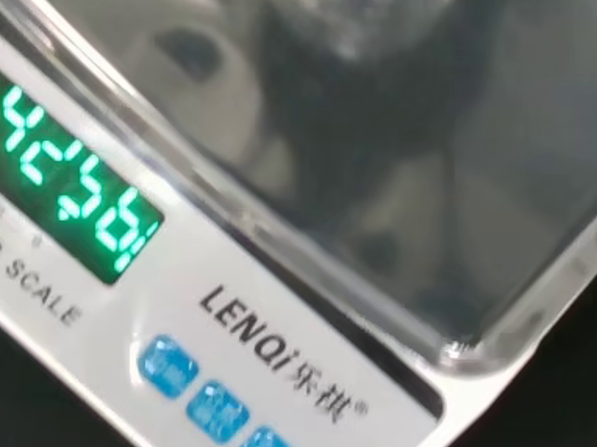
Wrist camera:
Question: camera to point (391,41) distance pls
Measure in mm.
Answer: ~197 millimetres

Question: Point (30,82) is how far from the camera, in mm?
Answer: ~221 millimetres

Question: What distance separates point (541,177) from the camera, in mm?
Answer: ~194 millimetres

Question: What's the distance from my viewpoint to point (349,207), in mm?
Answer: ~192 millimetres

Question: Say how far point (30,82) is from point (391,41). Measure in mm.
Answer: ~83 millimetres

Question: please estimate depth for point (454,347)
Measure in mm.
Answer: ~187 millimetres

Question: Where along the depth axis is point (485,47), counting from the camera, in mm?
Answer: ~198 millimetres

